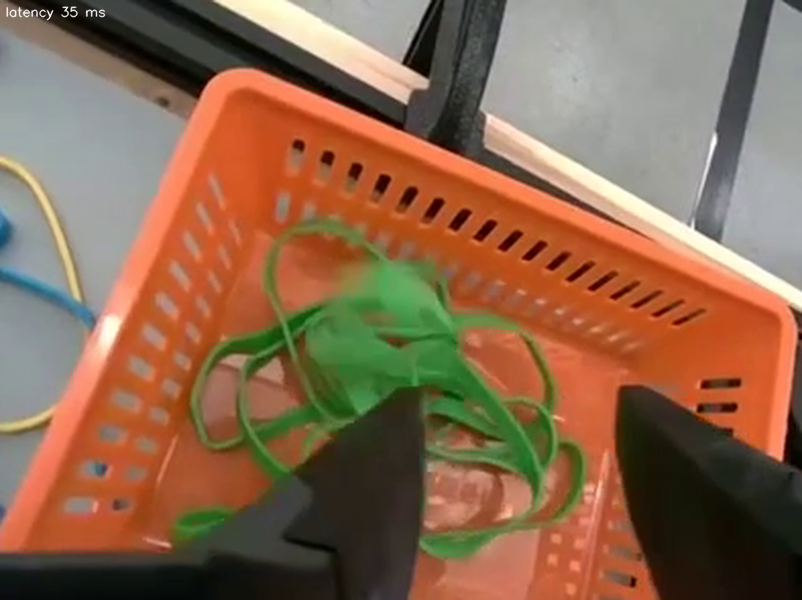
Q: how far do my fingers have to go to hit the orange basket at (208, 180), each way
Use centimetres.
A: left: 6.4 cm, up: 3.1 cm, forward: 4.3 cm
